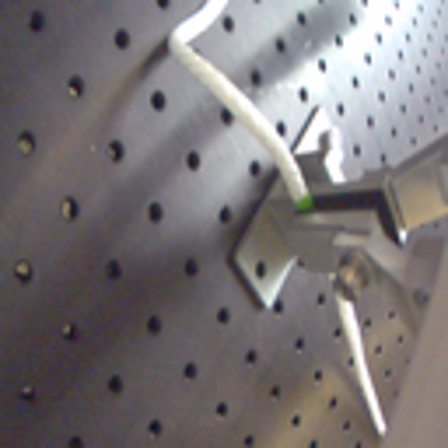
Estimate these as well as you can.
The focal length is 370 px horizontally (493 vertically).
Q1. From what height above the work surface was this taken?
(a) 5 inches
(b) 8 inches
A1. a

